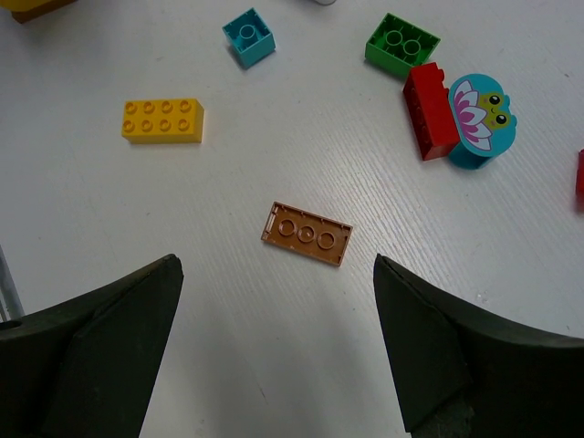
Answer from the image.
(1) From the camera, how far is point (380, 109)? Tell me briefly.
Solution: The z-distance from the camera to point (380, 109) is 29.3 centimetres.
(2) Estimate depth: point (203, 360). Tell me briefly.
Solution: Point (203, 360) sits 27.7 centimetres from the camera.
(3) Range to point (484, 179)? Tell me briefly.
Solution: The depth of point (484, 179) is 27.4 centimetres.
